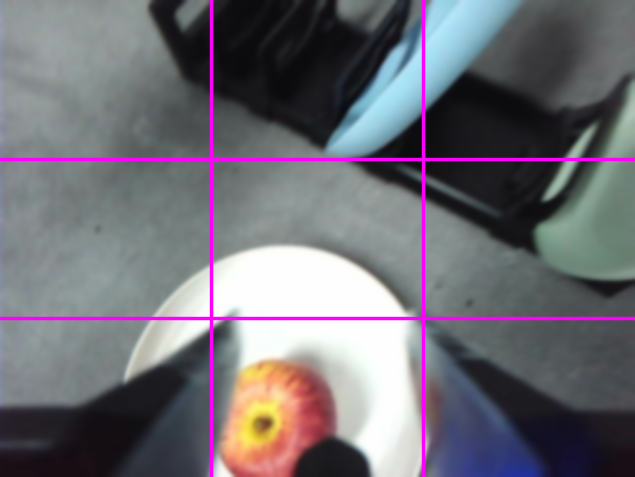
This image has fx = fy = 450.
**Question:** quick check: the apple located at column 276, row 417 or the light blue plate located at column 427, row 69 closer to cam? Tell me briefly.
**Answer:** The light blue plate, it seems.

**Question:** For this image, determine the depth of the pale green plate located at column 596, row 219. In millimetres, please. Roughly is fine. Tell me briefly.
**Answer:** I'd say 287 millimeters.

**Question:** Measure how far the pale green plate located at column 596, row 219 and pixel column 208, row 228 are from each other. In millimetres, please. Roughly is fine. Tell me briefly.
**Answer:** approx 277 millimeters

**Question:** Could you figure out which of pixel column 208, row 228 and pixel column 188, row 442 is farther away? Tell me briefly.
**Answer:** Pixel column 208, row 228 sits farther back.

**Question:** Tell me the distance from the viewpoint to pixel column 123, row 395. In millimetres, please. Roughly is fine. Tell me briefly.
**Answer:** Maybe 83 millimeters.

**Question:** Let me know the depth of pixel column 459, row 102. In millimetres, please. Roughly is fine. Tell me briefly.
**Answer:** 378 millimeters.

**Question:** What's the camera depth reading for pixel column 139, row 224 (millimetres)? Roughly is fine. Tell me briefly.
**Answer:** 368 millimeters, roughly.

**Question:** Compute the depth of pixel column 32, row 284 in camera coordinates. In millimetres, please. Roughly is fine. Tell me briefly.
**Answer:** Roughly 355 millimeters.

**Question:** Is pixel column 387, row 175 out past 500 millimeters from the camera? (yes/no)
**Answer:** no

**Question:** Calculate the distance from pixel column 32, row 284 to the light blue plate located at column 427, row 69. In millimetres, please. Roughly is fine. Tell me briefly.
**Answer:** Close to 336 millimeters.

